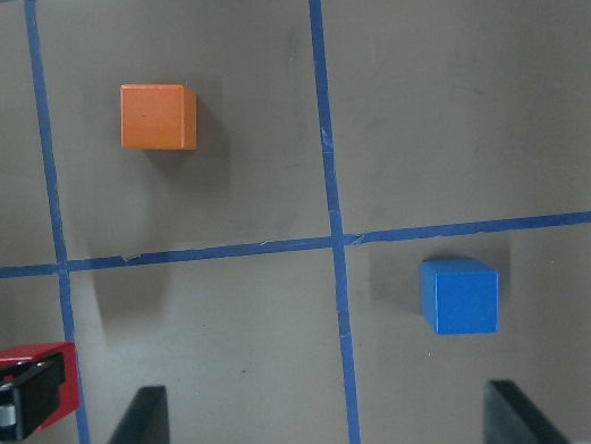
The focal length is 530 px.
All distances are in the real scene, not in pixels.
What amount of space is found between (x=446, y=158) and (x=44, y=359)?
0.340 m

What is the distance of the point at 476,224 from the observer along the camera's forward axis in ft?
1.488

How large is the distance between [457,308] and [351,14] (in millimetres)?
252

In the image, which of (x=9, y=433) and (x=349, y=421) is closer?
(x=9, y=433)

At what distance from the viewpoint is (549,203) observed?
0.450 meters

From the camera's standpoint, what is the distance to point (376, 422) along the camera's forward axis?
47.7 centimetres

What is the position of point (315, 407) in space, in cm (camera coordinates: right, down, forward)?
(1.8, 16.5, 47.6)

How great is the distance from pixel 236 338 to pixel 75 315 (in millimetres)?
146

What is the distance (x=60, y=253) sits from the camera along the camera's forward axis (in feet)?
1.520

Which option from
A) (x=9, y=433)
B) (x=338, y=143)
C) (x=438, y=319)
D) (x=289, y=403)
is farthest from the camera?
(x=289, y=403)

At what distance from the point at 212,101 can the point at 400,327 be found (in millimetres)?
254

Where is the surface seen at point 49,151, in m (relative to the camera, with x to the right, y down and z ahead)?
(-0.214, -0.061, 0.452)

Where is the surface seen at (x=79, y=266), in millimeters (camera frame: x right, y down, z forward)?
(-191, 39, 464)

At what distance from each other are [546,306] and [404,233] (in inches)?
5.41

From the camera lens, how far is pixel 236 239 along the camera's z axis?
0.459 m

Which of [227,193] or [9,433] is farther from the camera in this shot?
[227,193]

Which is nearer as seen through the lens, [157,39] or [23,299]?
[157,39]

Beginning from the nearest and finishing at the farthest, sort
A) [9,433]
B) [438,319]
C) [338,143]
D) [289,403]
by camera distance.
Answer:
[9,433] → [438,319] → [338,143] → [289,403]

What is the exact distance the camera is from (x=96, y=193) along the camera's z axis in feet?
1.497

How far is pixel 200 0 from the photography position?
17.11 inches

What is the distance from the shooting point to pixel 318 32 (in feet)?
1.431

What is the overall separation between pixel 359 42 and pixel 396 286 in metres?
0.210

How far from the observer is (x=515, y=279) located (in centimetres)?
45.9
